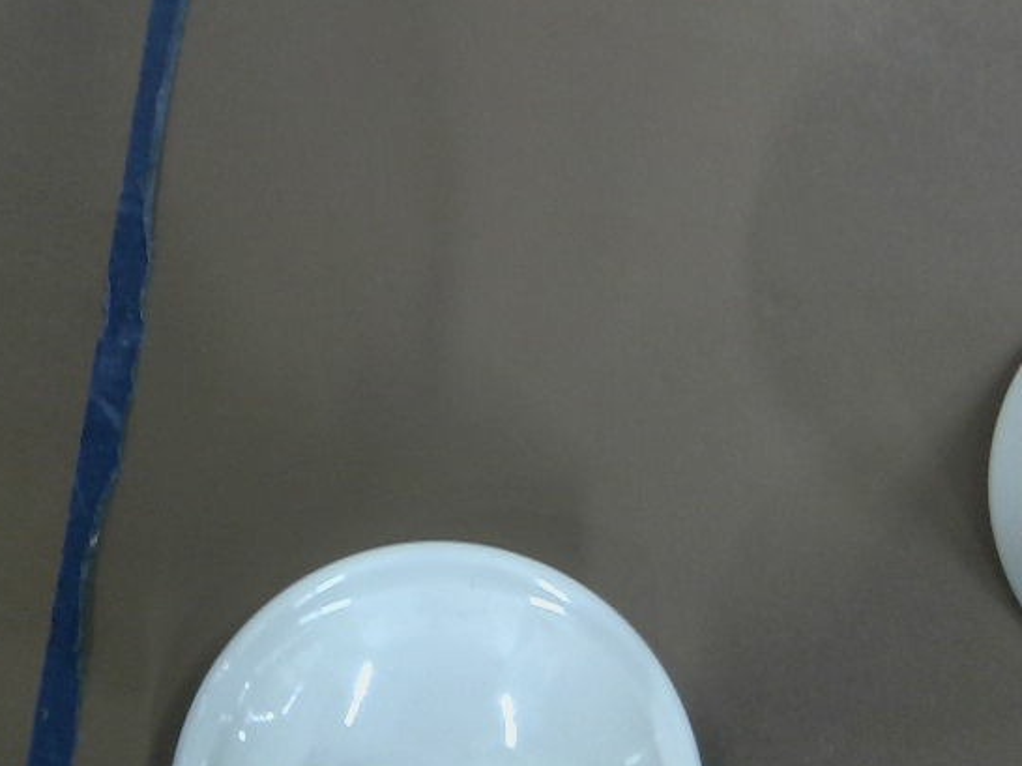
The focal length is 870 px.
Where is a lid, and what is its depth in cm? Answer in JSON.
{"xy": [433, 686], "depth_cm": 17.8}
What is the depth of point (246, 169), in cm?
19.1
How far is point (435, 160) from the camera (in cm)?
19.1
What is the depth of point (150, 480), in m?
0.190
